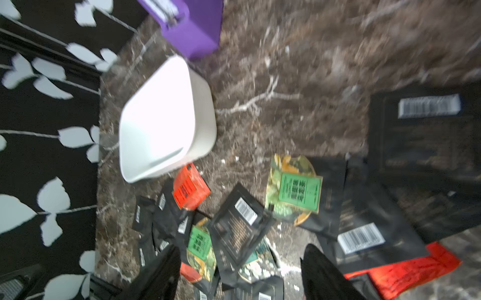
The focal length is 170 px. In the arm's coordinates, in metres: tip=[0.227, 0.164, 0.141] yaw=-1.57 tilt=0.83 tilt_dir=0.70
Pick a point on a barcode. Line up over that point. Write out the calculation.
Barcode: at (363, 238)
Going straight down, the gripper lands at: (302, 212)
Error right in the image: about 0.057 m
Error up in the image: about -0.016 m
Image right, in the arm's axes = (cos(yaw), sin(yaw)) = (cos(-1.57), sin(-1.57)) = (0.001, -1.000)
Image up, in the arm's axes = (-sin(yaw), cos(yaw)) = (1.000, 0.001)
Move = error right * image right + error up * image up = 0.057 * (0.001, -1.000) + (-0.016) * (1.000, 0.001) = (-0.016, -0.057) m
Goal = tip + move = (0.227, 0.164) + (-0.016, -0.057) = (0.211, 0.107) m
Distance to move = sqrt((-0.016)^2 + (-0.057)^2) = 0.059 m
Lined up to begin with (within 0.02 m)? 0.059 >= 0.02, so no
